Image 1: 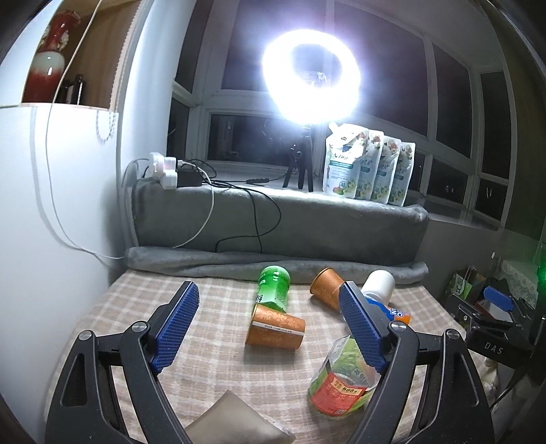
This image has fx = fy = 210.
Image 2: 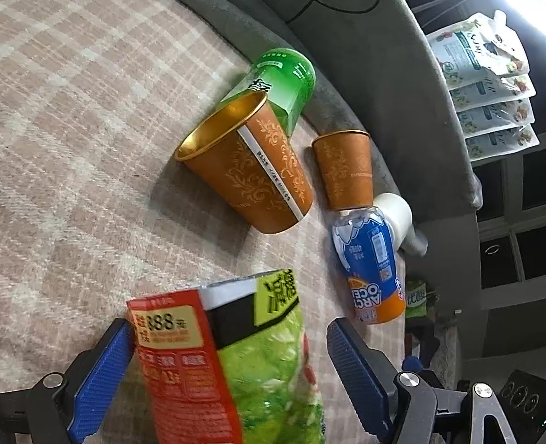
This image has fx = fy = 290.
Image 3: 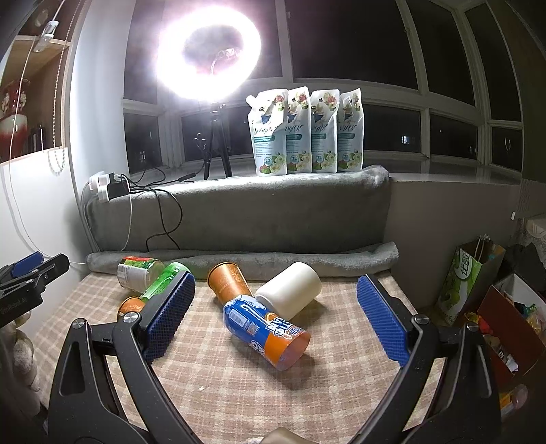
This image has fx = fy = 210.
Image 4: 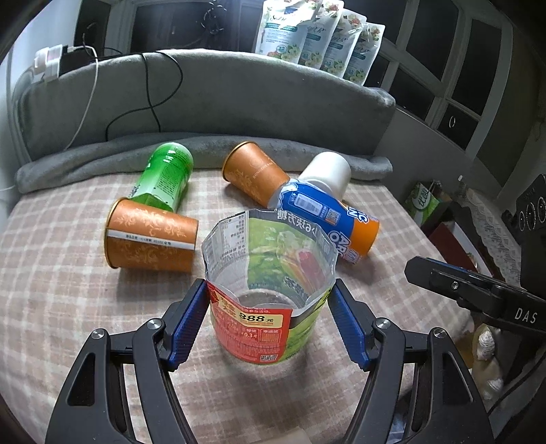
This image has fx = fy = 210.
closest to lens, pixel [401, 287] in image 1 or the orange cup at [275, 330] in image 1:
The orange cup at [275, 330] in image 1
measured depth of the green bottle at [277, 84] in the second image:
205 mm
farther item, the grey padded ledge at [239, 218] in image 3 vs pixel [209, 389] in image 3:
The grey padded ledge at [239, 218] in image 3
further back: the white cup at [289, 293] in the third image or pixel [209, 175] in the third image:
Pixel [209, 175] in the third image
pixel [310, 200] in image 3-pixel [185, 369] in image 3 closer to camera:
Pixel [185, 369] in image 3
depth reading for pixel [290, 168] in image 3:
517 mm
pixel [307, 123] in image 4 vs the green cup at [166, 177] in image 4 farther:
Pixel [307, 123] in image 4
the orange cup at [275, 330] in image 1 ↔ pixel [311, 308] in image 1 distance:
150 mm
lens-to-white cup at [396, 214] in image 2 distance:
338 mm
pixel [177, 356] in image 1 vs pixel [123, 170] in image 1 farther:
Pixel [123, 170] in image 1
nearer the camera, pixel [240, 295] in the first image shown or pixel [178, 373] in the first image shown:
Pixel [178, 373] in the first image shown
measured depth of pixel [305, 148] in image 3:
499 mm
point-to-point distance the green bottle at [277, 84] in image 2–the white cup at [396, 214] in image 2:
222 mm
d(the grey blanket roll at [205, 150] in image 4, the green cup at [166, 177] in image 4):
116 mm
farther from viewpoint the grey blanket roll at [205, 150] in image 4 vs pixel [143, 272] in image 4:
The grey blanket roll at [205, 150] in image 4
